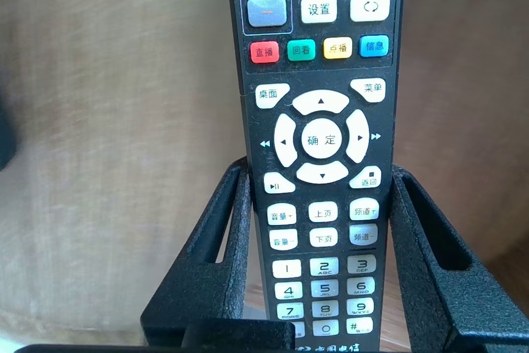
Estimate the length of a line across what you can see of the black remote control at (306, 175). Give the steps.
Actual span ≈ 4.5 cm
Endpoints: (252, 175), (390, 175)
Span in pixels = 390 - 252 = 138 px
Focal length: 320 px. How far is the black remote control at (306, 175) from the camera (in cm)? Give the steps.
Depth = focal length * actual span / span in pixels = 320 * 4.5 / 138 = 10.4 cm
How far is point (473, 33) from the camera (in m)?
0.200
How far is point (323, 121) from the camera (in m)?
0.096
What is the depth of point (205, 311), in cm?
6.6
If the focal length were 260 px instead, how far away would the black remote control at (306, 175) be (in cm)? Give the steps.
Depth = focal length * actual span / span in pixels = 260 * 4.5 / 138 = 8.5 cm
